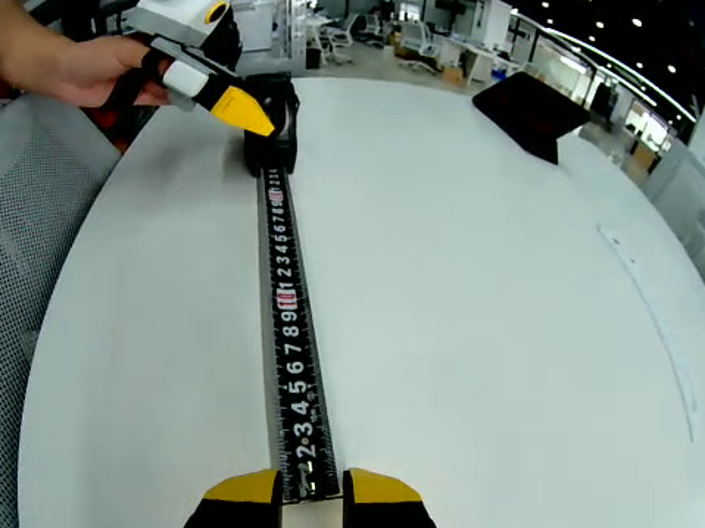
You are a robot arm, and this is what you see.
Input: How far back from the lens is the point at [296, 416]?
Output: 12.2 cm
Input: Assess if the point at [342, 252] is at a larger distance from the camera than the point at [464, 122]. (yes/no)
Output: no
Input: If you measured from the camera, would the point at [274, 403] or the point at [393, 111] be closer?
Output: the point at [274, 403]
